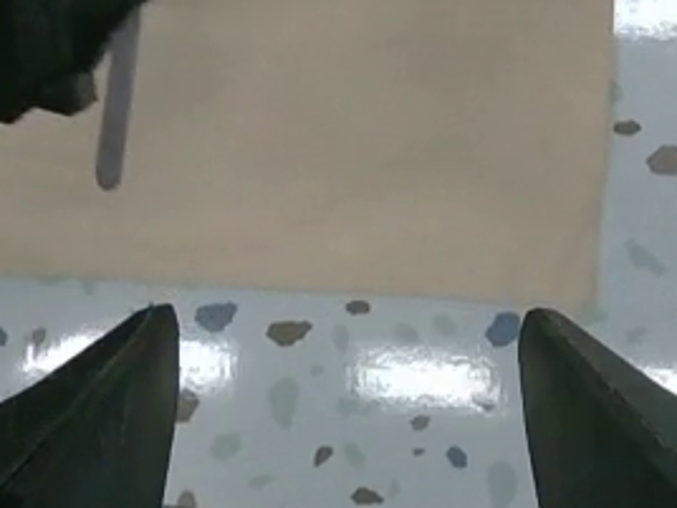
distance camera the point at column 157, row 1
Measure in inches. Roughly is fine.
roughly 16 in
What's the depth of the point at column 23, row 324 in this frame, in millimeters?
roughly 443 mm
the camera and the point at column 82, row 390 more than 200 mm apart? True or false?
false
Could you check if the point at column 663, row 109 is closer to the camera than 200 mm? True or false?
false
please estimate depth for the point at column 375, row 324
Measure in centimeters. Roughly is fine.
roughly 42 cm
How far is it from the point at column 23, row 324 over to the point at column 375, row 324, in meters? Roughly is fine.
roughly 0.16 m
